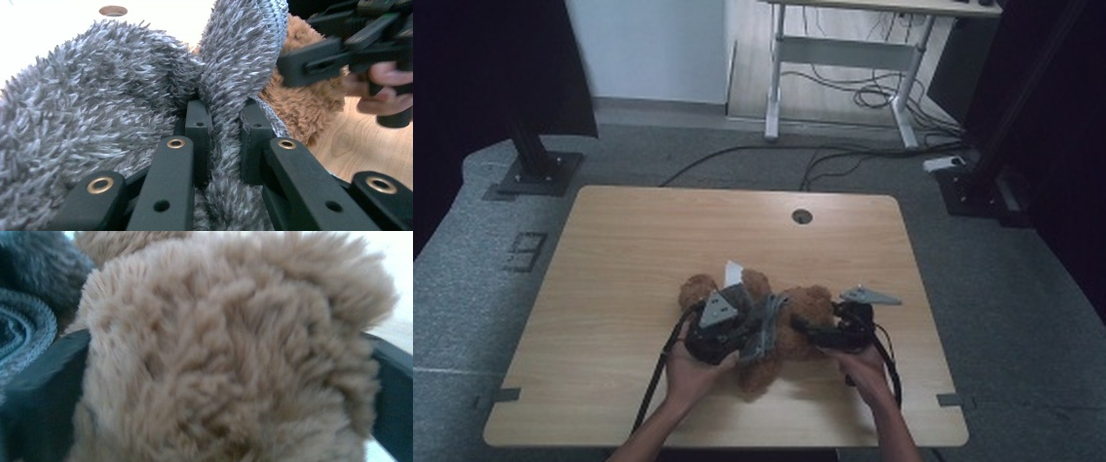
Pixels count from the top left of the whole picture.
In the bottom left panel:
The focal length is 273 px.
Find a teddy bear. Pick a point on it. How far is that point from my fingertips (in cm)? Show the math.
Where the fingertips would meet: pixel (215, 341), depth ≈ 11.2 cm
Teddy bear: pixel (223, 350), depth ≈ 7.5 cm
Forward = object depth - fingertip depth = 7.5 - 11.2 = -3.7 cm
Right of the fingertips ≈ -0.1 cm
Down from the fingertips ≈ 0.0 cm
Straight-line distance = sqrt(forward^2 + right^2 + down^2) = sqrt((-3.7)^2 + (-0.1)^2 + 0.0^2) = 3.7 cm
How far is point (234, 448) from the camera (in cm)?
7.1
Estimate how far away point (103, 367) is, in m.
0.08
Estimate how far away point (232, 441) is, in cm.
7.1
